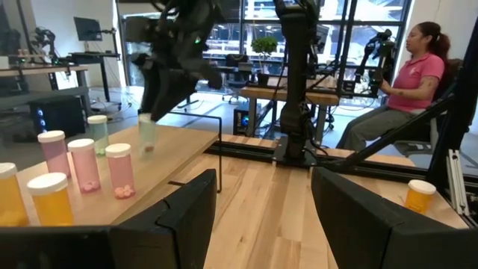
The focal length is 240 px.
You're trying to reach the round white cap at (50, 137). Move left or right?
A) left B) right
A
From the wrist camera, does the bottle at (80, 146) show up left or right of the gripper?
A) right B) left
B
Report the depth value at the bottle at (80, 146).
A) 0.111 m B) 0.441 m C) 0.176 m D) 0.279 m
D
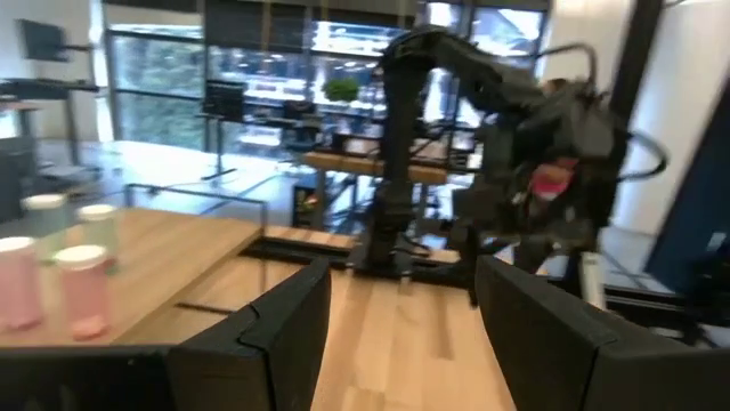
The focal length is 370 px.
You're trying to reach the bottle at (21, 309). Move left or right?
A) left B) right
A
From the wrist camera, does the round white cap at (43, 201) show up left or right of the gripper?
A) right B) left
B
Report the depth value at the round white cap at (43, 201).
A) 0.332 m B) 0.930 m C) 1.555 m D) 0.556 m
A
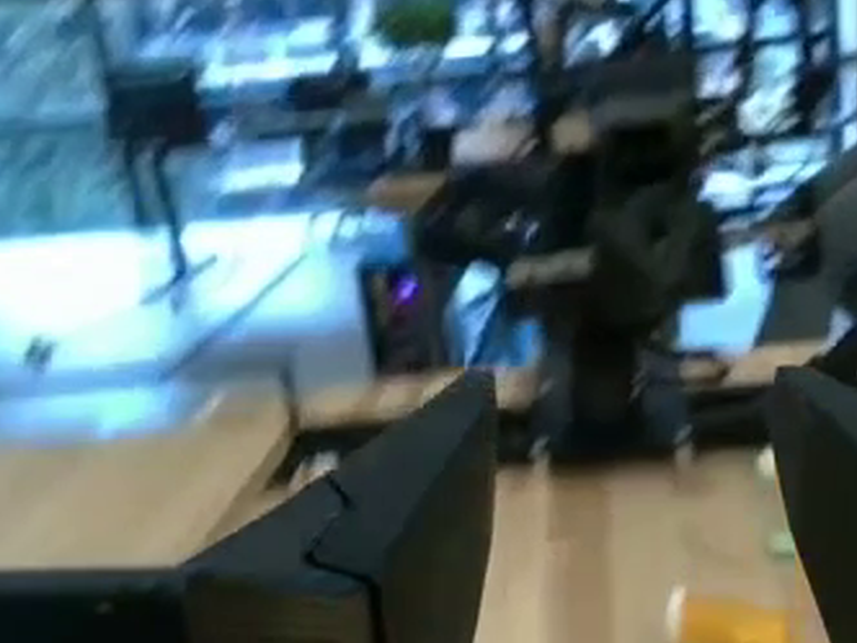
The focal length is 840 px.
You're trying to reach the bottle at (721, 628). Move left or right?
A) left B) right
B
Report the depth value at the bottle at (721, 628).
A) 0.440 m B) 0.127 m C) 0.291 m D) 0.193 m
A
